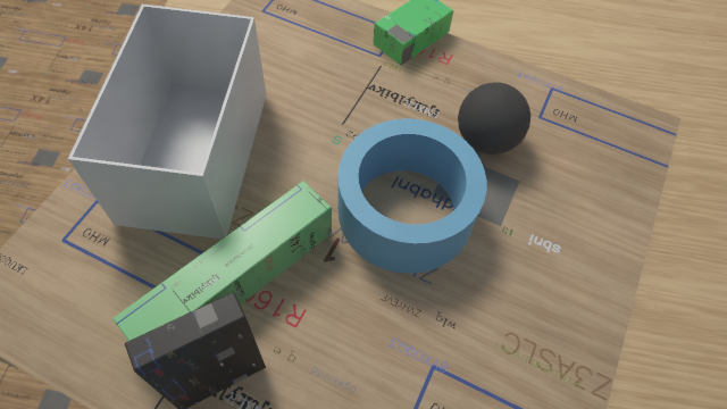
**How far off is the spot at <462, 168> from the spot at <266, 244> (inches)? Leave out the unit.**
5.8

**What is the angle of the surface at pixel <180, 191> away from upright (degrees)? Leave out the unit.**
0

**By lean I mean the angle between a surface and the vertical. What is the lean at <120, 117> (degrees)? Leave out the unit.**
0

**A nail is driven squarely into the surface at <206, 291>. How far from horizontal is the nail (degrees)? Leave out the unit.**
89

